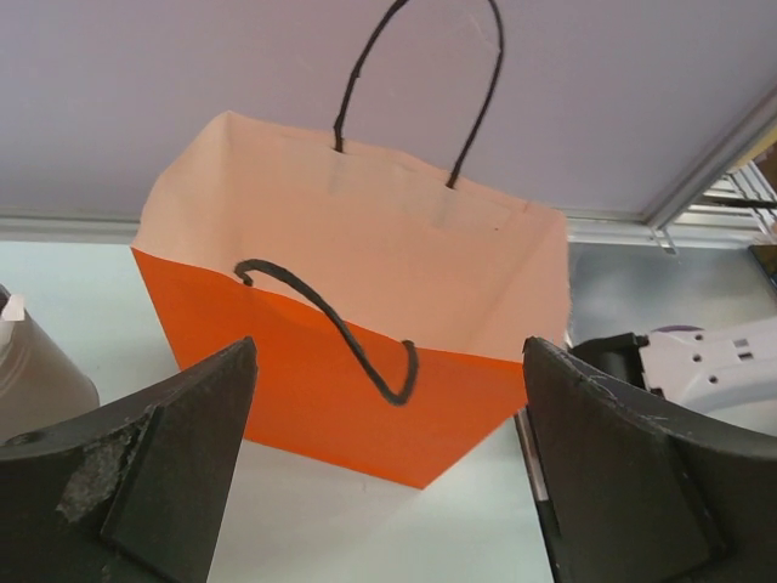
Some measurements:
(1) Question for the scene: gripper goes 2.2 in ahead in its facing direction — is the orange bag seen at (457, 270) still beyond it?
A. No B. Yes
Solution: B
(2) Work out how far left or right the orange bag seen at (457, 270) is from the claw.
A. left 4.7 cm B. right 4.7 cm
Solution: B
